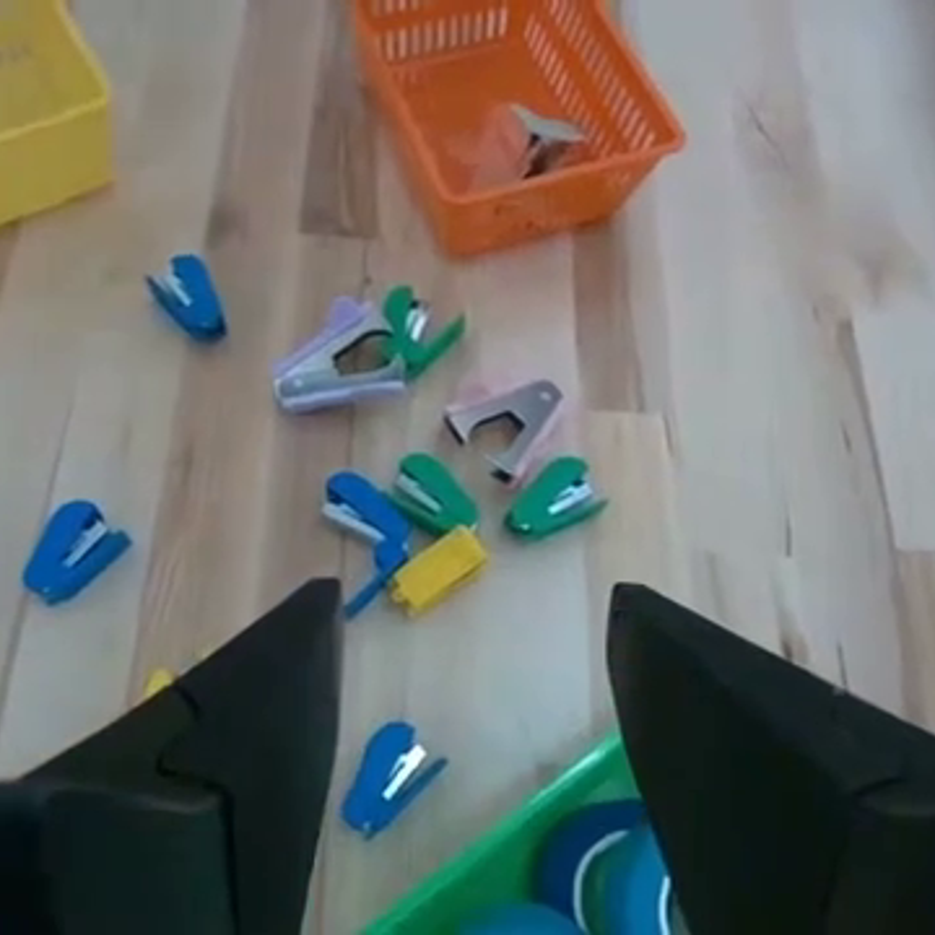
- Suppose the image is rotated so its left edge becomes the top edge. Would the blue tape roll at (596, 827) be below or above the blue stapler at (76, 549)? Format: JSON
- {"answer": "below"}
- If the blue stapler and the blue tape roll are sorted by x with reverse=True, which ends up last, the blue tape roll or the blue stapler? Format: JSON
- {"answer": "the blue stapler"}
- If the picture were mirrored top-to-bottom, would the blue stapler then sit nearer the bottom edge than the blue tape roll? Format: JSON
- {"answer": "yes"}
- If you index the photo as a matrix with rows counted from the top, does the blue tape roll sit in a later row than the blue stapler? Format: JSON
- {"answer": "yes"}
